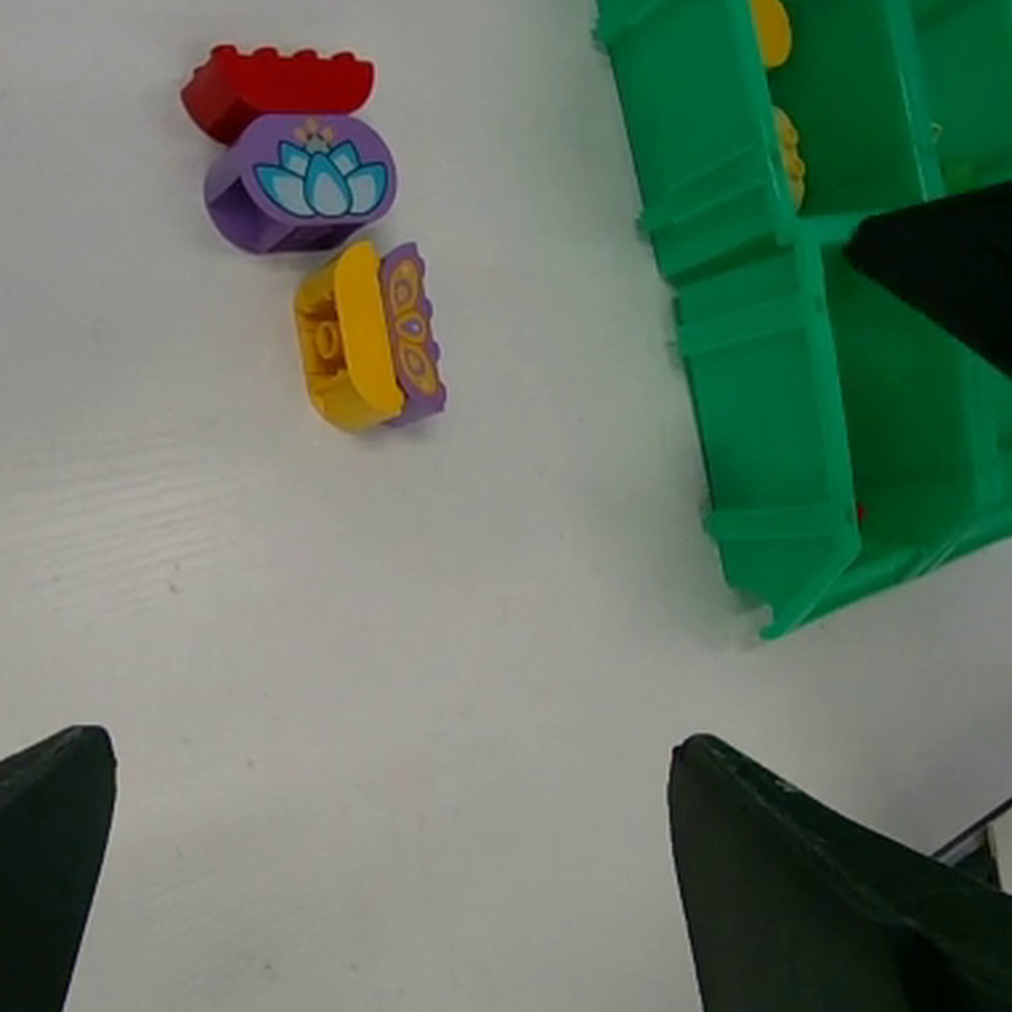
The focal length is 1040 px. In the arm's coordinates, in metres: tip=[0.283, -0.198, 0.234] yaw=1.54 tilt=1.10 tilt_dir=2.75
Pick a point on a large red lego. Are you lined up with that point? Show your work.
Large red lego: at (235, 86)
Where the gripper would land if it went straight down: (17, 742)
Offset right in the image ≈ 0.049 m
Offset up in the image ≈ 0.216 m
Image right, in the arm's axes = (cos(yaw), sin(yaw)) = (cos(1.54), sin(1.54)) = (0.031, 1.000)
Image up, in the arm's axes = (-sin(yaw), cos(yaw)) = (-1.000, 0.031)
Move = offset right × image right + offset up × image up = 0.049 × (0.031, 1.000) + 0.216 × (-1.000, 0.031) = (-0.214, 0.056) m
Goal = tip + move = (0.283, -0.198) + (-0.214, 0.056) = (0.069, -0.142) m
Distance to move = √((-0.214)² + 0.056²) = 0.221 m
Lined up (within 0.02 m)? 0.221 ≥ 0.02, so no
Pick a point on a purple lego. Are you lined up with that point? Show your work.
Purple lego: at (301, 181)
Where the gripper would land if it went straight down: (17, 742)
Offset right in the image ≈ 0.075 m
Offset up in the image ≈ 0.190 m
Image right, in the arm's axes = (cos(yaw), sin(yaw)) = (cos(1.54), sin(1.54)) = (0.031, 1.000)
Image up, in the arm's axes = (-sin(yaw), cos(yaw)) = (-1.000, 0.031)
Move = offset right × image right + offset up × image up = 0.075 × (0.031, 1.000) + 0.190 × (-1.000, 0.031) = (-0.188, 0.081) m
Goal = tip + move = (0.283, -0.198) + (-0.188, 0.081) = (0.095, -0.117) m
Distance to move = √((-0.188)² + 0.081²) = 0.205 m
Lined up (within 0.02 m)? 0.205 ≥ 0.02, so no
